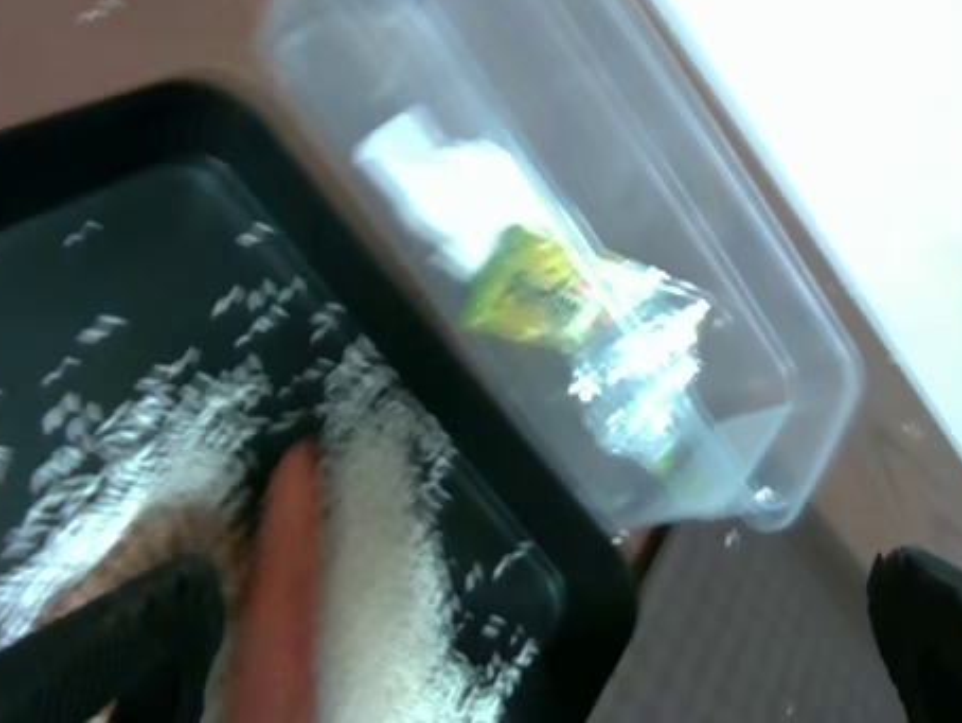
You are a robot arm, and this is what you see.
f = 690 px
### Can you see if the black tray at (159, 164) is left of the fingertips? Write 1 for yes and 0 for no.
1

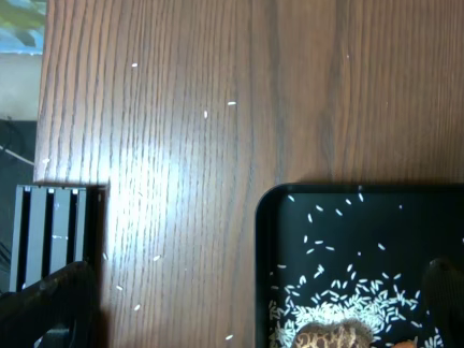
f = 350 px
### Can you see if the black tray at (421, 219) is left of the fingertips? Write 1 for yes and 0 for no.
0

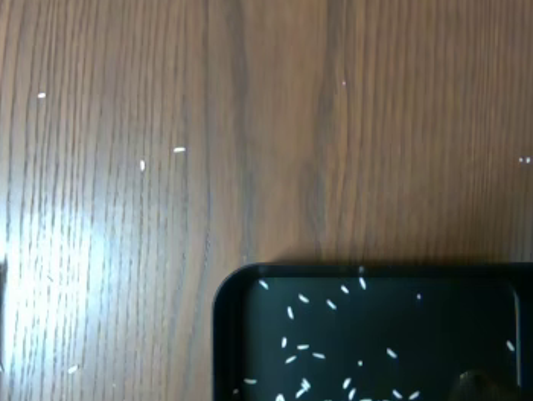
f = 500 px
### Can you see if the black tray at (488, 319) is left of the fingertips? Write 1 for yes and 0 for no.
0

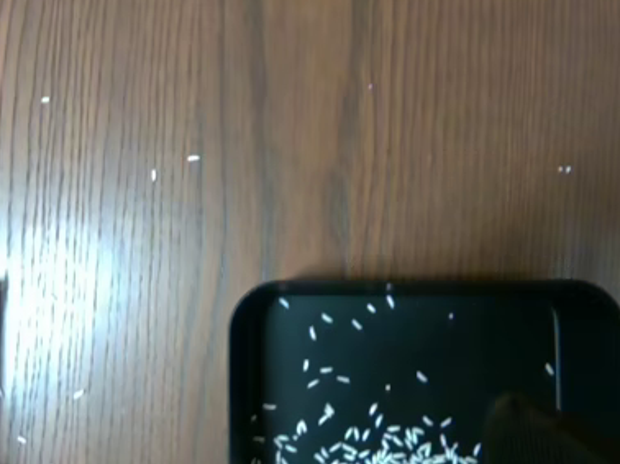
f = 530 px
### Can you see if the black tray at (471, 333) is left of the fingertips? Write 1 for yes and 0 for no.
0

